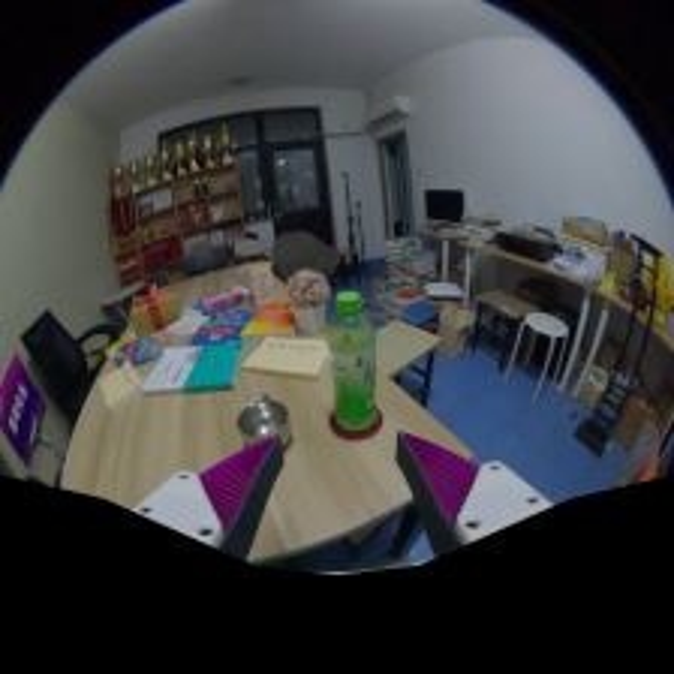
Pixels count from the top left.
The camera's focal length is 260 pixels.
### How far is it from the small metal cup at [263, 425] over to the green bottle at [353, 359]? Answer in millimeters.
It comes to 176 mm.

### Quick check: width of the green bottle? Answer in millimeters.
Looks like 53 mm.

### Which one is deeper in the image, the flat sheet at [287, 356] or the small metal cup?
The flat sheet sits farther back.

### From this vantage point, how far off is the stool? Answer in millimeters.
Its depth is about 1198 mm.

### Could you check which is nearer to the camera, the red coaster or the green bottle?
The green bottle, I think.

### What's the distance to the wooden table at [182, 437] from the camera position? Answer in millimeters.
Roughly 390 mm from the viewpoint.

